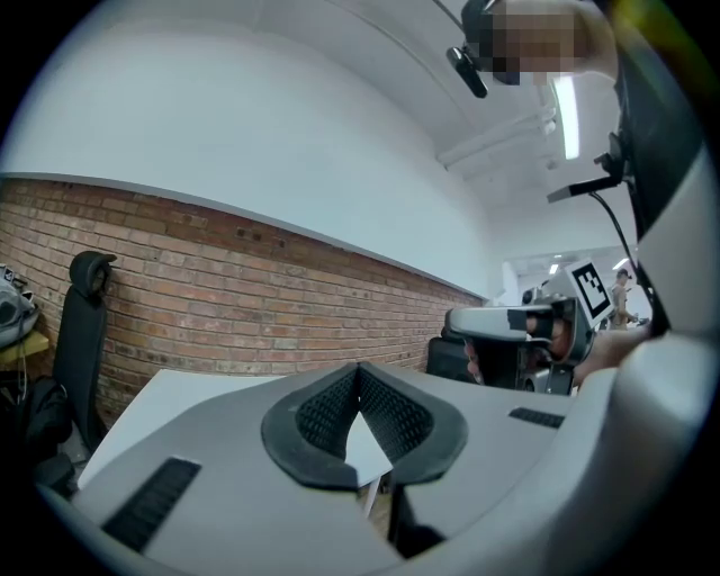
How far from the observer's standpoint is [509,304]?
260.7 cm

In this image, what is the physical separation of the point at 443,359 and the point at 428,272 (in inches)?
31.56

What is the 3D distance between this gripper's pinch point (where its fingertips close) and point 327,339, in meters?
0.832

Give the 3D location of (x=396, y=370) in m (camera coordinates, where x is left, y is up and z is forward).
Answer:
(-0.023, -0.051, 0.095)

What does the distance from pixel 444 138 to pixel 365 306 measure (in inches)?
86.19

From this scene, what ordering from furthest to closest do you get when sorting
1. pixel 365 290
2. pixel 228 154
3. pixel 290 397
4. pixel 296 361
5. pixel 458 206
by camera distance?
pixel 458 206 > pixel 365 290 > pixel 296 361 > pixel 228 154 > pixel 290 397

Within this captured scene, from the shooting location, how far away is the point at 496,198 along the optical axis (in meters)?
2.240

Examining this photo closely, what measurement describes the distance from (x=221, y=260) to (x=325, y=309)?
1.806 ft

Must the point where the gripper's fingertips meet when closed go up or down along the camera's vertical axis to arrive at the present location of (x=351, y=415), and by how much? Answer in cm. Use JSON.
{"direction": "down", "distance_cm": 3.1}

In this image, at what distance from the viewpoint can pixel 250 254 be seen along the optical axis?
67.4cm

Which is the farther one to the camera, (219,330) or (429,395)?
(219,330)

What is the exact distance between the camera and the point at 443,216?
4.841ft

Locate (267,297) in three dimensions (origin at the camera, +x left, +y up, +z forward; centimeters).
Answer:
(41.2, -5.3, 71.6)

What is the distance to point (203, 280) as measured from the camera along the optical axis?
1.818 feet

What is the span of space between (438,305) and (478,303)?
1.498 meters

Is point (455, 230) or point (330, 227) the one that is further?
point (455, 230)

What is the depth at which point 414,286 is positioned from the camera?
1.365m

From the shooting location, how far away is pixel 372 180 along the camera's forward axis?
93.1 centimetres

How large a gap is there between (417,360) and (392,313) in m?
0.580

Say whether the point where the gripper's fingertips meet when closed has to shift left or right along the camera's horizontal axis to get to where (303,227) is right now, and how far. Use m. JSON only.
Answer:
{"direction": "left", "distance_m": 0.244}

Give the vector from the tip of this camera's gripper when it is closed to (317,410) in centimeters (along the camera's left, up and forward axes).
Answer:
(2.7, -0.7, -4.0)

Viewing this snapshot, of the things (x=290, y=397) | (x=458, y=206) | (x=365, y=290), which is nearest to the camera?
(x=290, y=397)

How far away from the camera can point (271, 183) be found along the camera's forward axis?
1.941ft

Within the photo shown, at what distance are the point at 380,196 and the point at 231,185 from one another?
2.596 ft

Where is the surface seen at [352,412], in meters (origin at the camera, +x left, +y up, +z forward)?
(0.004, -0.082, 0.096)

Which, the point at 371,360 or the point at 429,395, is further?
the point at 371,360

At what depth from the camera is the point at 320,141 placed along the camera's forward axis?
71.5cm
